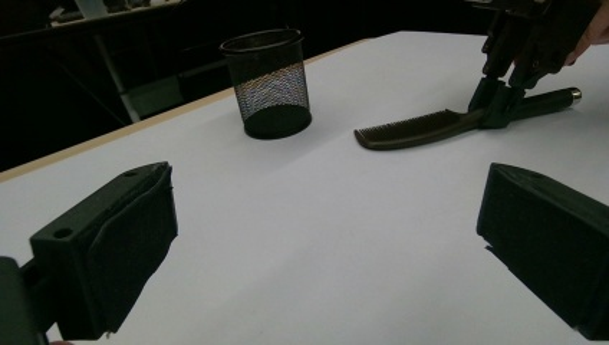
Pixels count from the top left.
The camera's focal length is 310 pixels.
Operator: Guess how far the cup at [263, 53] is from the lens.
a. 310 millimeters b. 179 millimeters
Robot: a
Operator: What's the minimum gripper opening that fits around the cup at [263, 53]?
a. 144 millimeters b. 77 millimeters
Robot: b
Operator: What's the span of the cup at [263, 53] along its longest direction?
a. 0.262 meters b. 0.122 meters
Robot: b
